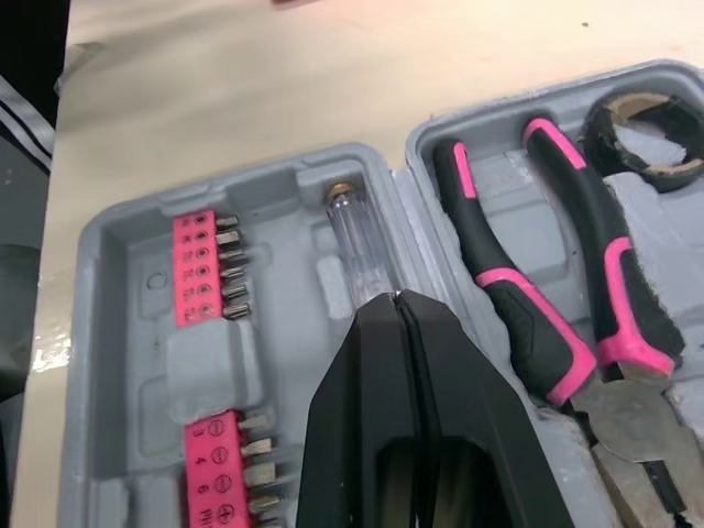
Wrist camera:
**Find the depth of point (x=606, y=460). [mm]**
That's 114 mm.

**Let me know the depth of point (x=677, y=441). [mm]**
Depth: 115 mm.

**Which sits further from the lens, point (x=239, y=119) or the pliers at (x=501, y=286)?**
Point (x=239, y=119) is more distant.

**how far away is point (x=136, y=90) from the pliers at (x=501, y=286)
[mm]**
Roughly 216 mm.

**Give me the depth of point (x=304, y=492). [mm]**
Somewhere near 55 mm.

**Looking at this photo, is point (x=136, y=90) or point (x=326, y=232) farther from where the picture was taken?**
I think point (x=136, y=90).

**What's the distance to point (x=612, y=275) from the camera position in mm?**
That's 134 mm.

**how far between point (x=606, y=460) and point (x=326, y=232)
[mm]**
That's roughly 113 mm.

